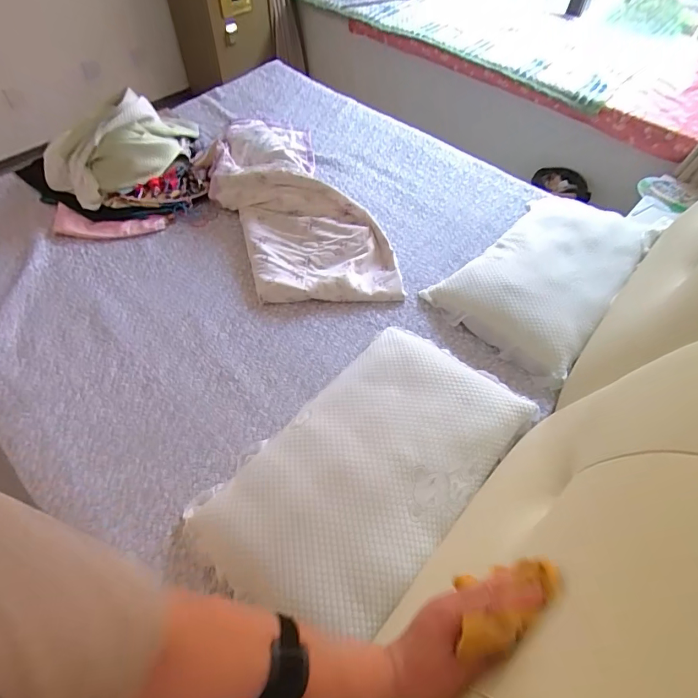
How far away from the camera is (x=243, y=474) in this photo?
91.4 centimetres

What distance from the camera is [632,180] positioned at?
187.0 cm

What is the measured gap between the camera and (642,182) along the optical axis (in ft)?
5.35

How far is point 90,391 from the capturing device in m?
1.06

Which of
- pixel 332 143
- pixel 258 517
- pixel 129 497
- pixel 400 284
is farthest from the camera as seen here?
pixel 332 143

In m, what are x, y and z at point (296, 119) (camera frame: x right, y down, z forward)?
(-0.213, -0.929, 1.724)

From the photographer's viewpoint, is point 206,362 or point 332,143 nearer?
point 206,362

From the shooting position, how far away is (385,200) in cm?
148.0

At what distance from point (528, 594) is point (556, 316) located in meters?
0.86

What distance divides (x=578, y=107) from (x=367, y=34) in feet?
3.36

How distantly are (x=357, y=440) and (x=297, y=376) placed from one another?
28.4cm

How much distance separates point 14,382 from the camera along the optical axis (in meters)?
1.05

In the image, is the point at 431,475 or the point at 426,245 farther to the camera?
the point at 426,245

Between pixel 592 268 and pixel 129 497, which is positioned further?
pixel 592 268

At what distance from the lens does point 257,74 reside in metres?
1.90

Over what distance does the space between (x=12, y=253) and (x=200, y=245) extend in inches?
22.73

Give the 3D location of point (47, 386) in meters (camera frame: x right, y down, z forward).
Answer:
(-0.745, 0.093, 1.052)

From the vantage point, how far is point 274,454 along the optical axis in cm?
90.9

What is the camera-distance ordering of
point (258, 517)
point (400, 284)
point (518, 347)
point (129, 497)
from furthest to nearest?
1. point (400, 284)
2. point (518, 347)
3. point (129, 497)
4. point (258, 517)

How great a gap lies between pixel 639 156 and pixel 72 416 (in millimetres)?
2252

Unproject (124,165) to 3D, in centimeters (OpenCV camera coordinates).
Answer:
(-71.4, -58.3, 135.8)

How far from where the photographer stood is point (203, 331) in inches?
46.24

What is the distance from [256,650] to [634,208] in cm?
179.7
